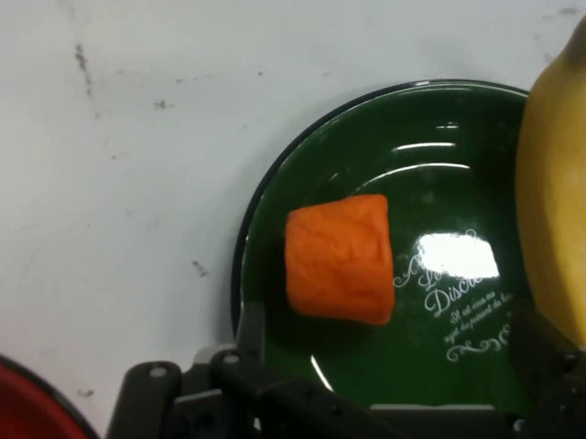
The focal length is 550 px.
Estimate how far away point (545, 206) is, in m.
0.260
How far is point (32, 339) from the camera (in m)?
0.284
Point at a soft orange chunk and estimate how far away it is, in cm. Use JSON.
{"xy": [340, 259], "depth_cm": 23.9}
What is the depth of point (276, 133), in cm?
32.8
